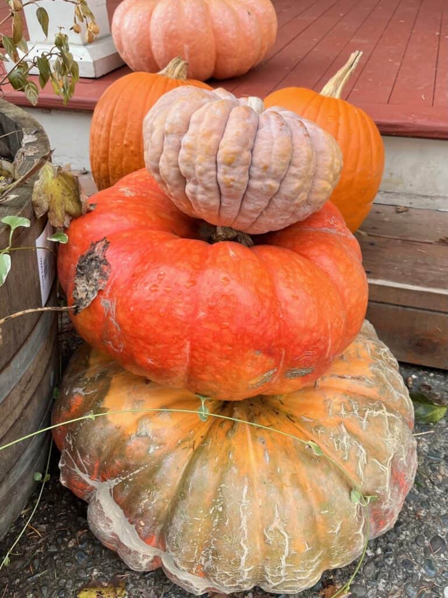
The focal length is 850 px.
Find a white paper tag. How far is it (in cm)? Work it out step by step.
Location: (45, 263)
Opposite edges: (44, 306), (46, 223)
Apparent span = sqrt((46 - 44)**2 + (306 - 223)**2) = 83 px
True span ~ 10.9 cm
Depth = focal length * true span / apparent span = 850 * 10.9 / 83 = 111.6 cm
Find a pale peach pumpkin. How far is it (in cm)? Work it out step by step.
Location: (238, 159)
Opposite edges: (143, 131), (333, 187)
Apparent span = sqrt((333 - 143)**2 + (187 - 131)**2) = 198 px
True span ~ 23.6 cm
Depth = focal length * true span / apparent span = 850 * 23.6 / 198 = 101.3 cm
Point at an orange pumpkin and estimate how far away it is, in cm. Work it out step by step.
Location: (210, 293)
Opposite edges: (58, 264), (361, 322)
Apparent span = sqrt((361 - 58)**2 + (322 - 264)**2) = 309 px
True span ~ 38.1 cm
Depth = focal length * true span / apparent span = 850 * 38.1 / 309 = 104.8 cm
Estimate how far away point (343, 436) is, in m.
1.132
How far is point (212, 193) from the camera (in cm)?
102.1
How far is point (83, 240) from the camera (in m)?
1.100
